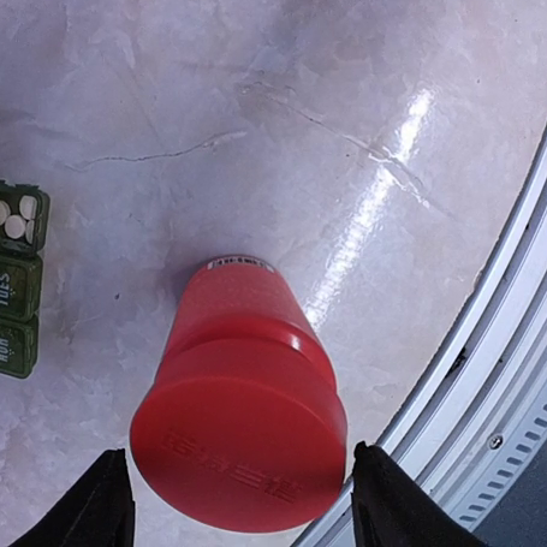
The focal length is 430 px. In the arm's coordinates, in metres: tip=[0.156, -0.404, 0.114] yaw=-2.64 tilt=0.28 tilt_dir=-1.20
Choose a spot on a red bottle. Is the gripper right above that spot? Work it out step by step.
Red bottle: at (239, 427)
Where the gripper would land: (242, 469)
Gap right in the image ≈ 0.000 m
Gap up in the image ≈ 0.016 m
Image right, in the arm's axes = (cos(yaw), sin(yaw)) = (cos(-2.64), sin(-2.64)) = (-0.877, -0.481)
Image up, in the arm's axes = (-sin(yaw), cos(yaw)) = (0.481, -0.877)
Move = gap right × image right + gap up × image up = 0.000 × (-0.877, -0.481) + 0.016 × (0.481, -0.877) = (0.008, -0.014) m
Goal = tip + move = (0.156, -0.404) + (0.008, -0.014) = (0.164, -0.418) m
Length of the move = √(0.008² + (-0.014)²) = 0.016 m
Lined up (within 0.02 m)? 0.016 < 0.02, so yes
